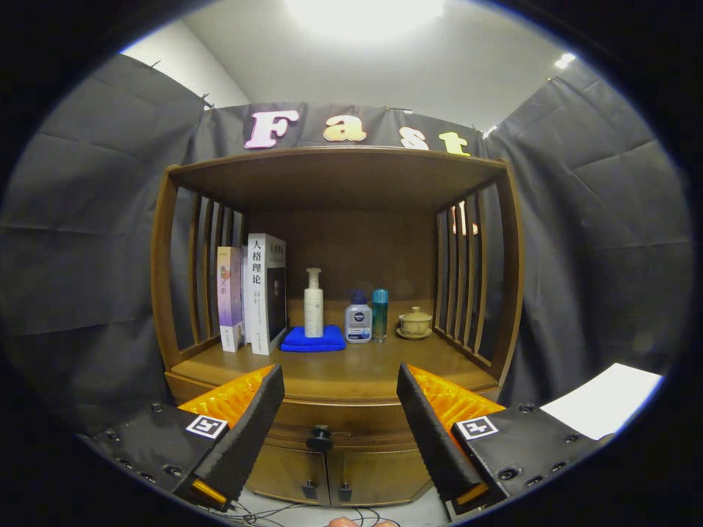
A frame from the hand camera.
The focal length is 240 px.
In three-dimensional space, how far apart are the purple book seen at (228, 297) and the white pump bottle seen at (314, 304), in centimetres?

~18.9cm

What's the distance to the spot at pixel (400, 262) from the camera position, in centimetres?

About 63.0cm from the camera.

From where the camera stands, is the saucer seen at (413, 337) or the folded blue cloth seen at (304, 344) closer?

Pretty sure it's the folded blue cloth.

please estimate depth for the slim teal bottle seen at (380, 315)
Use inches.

Around 20.8in.

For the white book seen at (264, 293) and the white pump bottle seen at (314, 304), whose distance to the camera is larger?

The white pump bottle.

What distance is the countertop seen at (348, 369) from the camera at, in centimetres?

That's 37.2cm.

